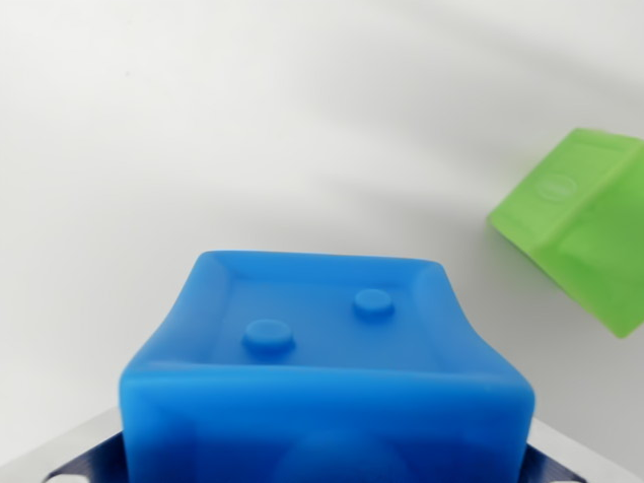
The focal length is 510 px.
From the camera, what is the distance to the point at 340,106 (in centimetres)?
22.4

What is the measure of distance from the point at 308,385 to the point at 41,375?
242mm

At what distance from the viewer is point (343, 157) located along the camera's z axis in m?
0.230

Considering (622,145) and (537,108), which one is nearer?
(622,145)

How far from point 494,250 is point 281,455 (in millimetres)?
191

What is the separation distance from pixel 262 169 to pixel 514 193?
0.373 feet

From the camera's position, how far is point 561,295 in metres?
0.247

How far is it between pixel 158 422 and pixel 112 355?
0.205 meters

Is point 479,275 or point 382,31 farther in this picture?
point 479,275

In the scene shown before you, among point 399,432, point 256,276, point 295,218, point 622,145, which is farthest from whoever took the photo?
point 295,218

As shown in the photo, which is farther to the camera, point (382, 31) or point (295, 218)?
point (295, 218)

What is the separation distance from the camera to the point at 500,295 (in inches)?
9.74

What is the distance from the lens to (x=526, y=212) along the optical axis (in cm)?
20.9

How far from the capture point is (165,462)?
7.6 centimetres

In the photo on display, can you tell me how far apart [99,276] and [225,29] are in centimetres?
12.7

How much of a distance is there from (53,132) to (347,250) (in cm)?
14.0

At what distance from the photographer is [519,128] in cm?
22.5

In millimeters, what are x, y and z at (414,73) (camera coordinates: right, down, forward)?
(39, -72, 220)

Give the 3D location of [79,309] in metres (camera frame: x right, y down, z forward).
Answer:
(-0.117, 0.033, 0.252)

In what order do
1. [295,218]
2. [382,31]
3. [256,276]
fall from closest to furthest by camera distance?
[256,276] → [382,31] → [295,218]

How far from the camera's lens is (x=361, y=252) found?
0.242 m

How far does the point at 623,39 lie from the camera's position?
21.5cm

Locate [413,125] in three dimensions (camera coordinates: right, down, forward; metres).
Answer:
(0.040, -0.051, 0.226)
